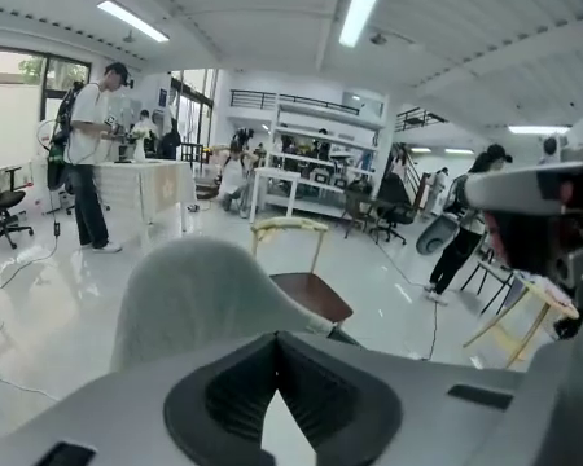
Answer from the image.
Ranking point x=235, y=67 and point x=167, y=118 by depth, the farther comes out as point x=167, y=118.
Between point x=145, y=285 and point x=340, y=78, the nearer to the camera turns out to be point x=145, y=285.
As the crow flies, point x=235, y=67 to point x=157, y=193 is 3.31 m.
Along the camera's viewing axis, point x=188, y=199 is 1.85 m out.
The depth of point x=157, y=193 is 1.34 m.
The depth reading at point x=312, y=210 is 3.29 m.
